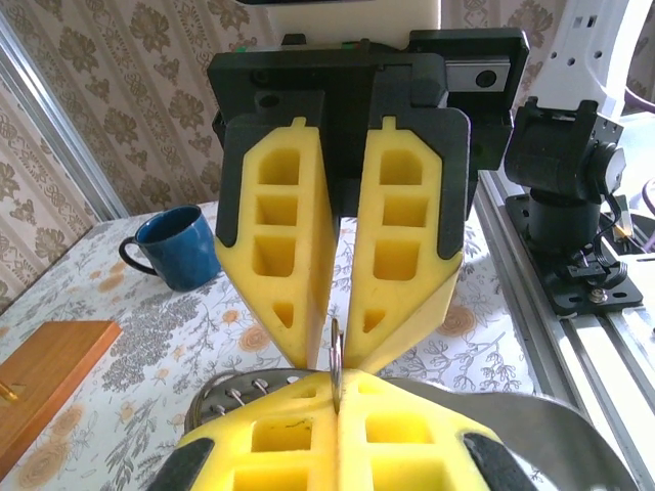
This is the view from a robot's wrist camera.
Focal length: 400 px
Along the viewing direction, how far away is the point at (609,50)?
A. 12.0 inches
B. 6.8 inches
A.

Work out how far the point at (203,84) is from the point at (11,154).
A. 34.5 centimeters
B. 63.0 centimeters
A.

